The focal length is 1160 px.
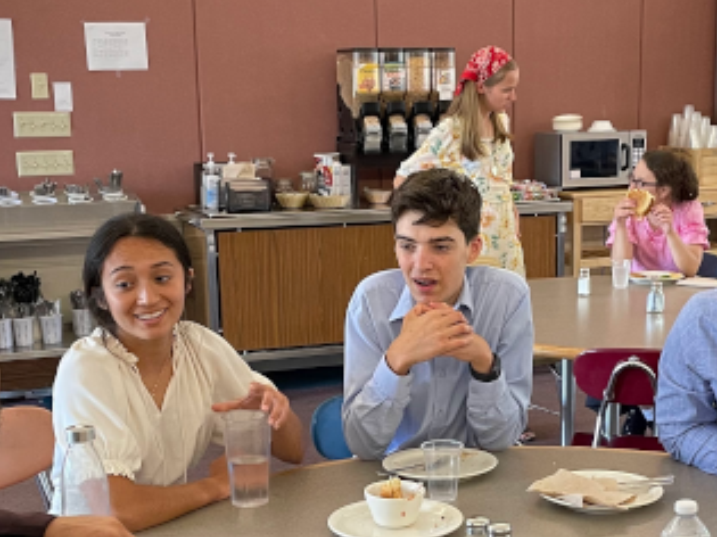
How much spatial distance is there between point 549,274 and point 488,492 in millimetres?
4406

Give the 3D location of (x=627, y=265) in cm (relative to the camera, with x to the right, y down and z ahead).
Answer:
(106, -1, 452)

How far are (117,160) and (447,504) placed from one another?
4.69 meters

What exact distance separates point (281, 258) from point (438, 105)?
1.25m

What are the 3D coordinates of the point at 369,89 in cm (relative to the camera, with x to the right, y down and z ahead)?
(7, -98, 644)

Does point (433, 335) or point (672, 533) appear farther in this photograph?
point (433, 335)

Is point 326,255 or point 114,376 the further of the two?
point 326,255

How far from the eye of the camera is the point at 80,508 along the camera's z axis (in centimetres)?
212

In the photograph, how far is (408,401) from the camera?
104 inches

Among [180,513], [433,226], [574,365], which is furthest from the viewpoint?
[574,365]

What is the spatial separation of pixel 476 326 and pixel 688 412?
672 mm

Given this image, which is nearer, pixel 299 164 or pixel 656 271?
pixel 656 271

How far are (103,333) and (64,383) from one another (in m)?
0.14

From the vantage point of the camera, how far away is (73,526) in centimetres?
182

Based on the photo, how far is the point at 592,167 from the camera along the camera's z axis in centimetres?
685

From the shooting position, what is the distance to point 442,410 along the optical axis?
2802mm

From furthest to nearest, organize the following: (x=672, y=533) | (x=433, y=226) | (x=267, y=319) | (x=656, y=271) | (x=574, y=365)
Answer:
(x=267, y=319) > (x=656, y=271) > (x=574, y=365) > (x=433, y=226) > (x=672, y=533)

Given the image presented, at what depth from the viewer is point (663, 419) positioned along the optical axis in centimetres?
249

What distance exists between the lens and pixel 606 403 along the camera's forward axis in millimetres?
3458

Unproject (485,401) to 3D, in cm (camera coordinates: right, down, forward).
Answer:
(29, 30, 261)

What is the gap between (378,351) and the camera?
9.45 ft

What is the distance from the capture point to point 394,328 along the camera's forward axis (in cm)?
292

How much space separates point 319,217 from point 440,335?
3.76 metres
